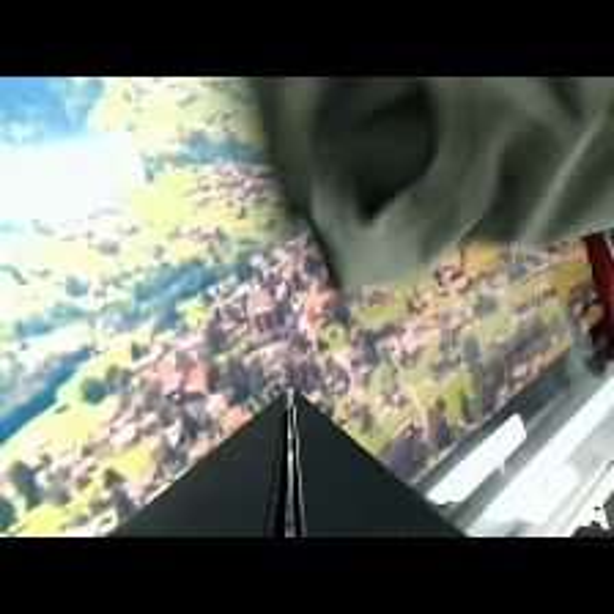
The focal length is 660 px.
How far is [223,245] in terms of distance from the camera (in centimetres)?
46.8

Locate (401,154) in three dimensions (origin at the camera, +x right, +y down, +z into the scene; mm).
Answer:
(87, -124, 499)

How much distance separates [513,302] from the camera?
743 millimetres

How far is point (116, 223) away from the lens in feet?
1.35

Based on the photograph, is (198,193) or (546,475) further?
(546,475)

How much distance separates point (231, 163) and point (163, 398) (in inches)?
6.97

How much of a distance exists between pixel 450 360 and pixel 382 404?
11.5cm

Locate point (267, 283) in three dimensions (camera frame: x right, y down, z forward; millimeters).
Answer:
(-14, -26, 493)

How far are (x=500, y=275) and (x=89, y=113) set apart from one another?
0.49 m

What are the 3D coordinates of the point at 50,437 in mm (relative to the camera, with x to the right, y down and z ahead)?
(-134, 68, 374)

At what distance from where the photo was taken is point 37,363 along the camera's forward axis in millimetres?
372

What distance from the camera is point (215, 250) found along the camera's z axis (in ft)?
1.52

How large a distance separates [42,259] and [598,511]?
2.400 ft

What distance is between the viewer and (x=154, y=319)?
1.397 ft

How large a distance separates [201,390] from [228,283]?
79 mm

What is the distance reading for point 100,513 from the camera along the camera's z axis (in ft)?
1.29

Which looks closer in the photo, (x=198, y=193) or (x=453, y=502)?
(x=198, y=193)

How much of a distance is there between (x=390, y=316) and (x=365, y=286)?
0.139 feet

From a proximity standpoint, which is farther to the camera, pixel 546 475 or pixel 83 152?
pixel 546 475

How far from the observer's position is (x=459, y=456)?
2.161ft

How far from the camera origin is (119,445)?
15.86 inches
